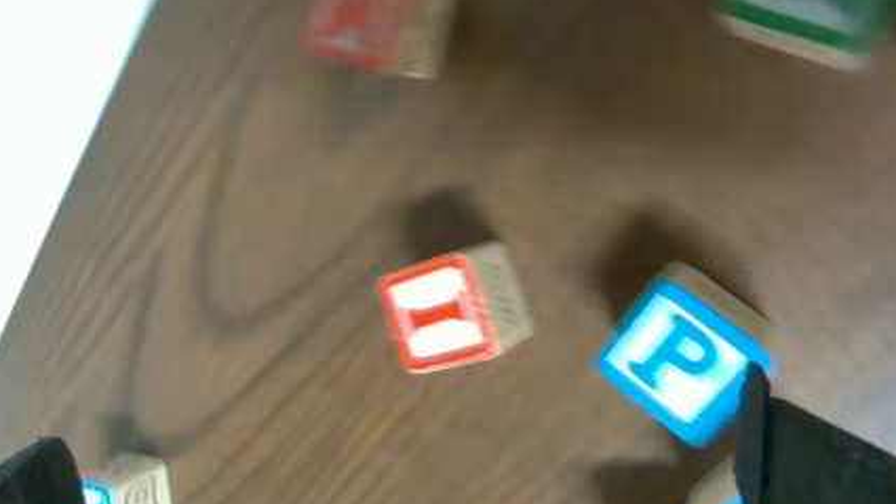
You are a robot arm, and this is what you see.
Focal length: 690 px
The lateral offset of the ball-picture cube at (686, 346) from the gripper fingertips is 7 centimetres right.
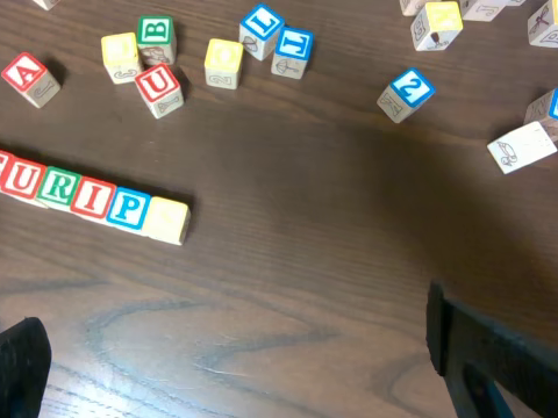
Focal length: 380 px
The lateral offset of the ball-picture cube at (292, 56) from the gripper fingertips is 5 centimetres right.
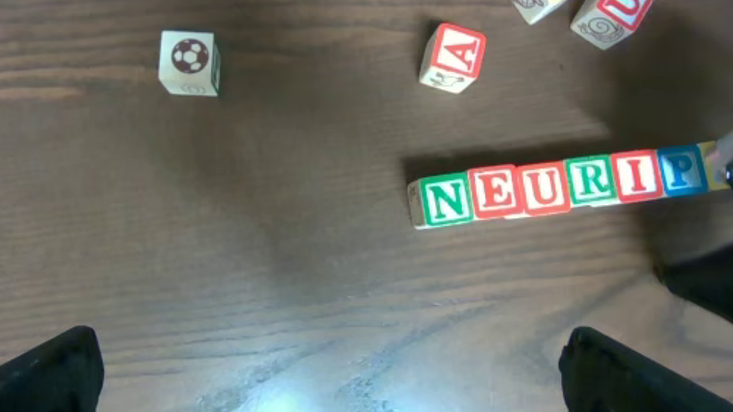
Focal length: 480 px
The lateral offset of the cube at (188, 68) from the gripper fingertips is 8 centimetres left.
